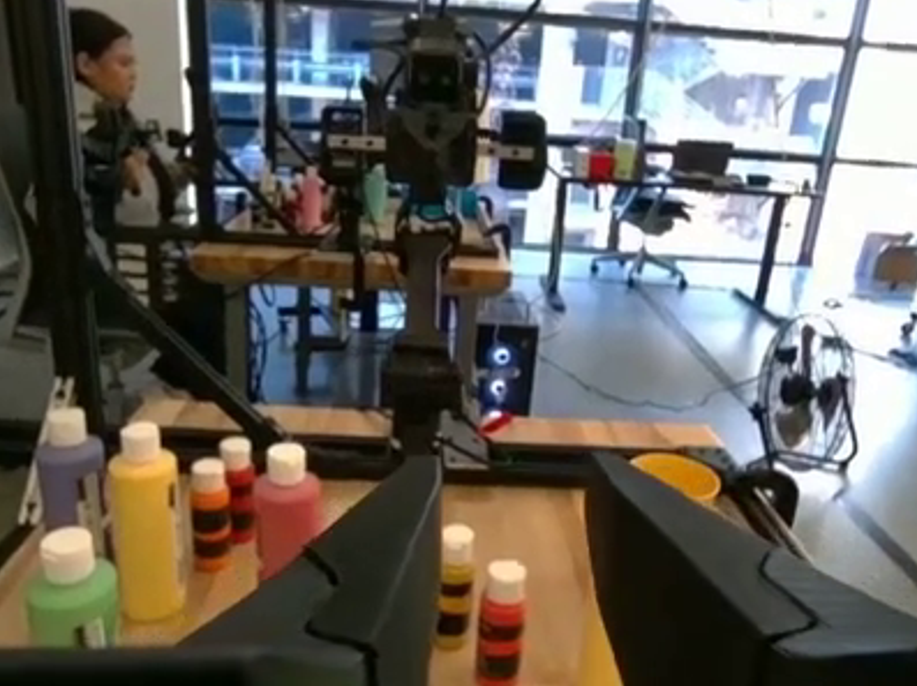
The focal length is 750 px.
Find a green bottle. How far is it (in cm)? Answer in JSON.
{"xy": [75, 587], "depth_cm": 42.6}
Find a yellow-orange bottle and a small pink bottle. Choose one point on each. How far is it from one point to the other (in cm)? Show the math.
Yellow-orange bottle: at (151, 553), depth ~ 58.1 cm
Small pink bottle: at (289, 495), depth ~ 54.0 cm
Offset in the image plane ~ 12.9 cm
Depth offset = 58.1 - 54.0 = 4.1 cm
Distance = sqrt(offset in the image plane**2 + depth offset**2) = sqrt(12.9**2 + 4.1**2) = 13.5 cm
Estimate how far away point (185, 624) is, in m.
0.599
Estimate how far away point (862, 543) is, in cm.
228.6
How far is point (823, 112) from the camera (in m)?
4.434
